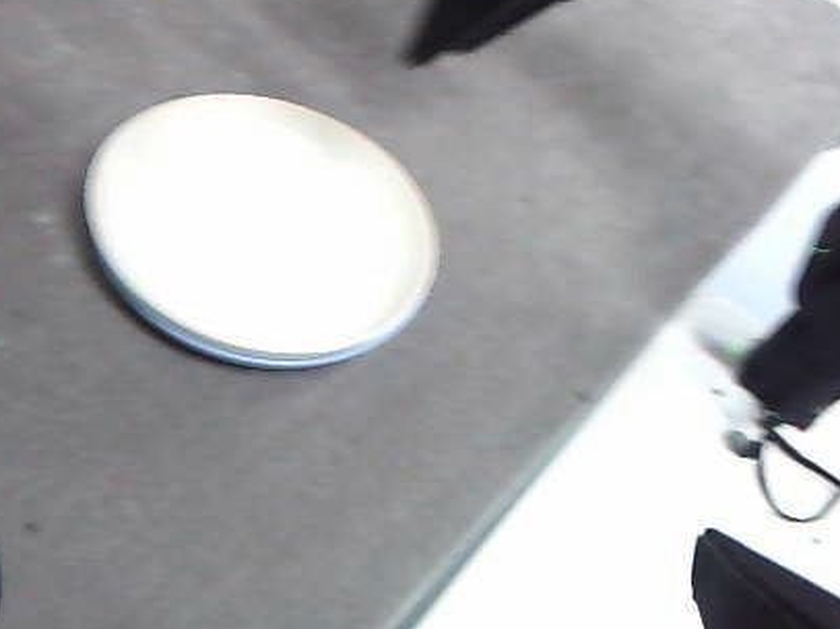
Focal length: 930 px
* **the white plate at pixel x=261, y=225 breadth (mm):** 209
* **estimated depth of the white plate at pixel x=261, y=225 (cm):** 56.9
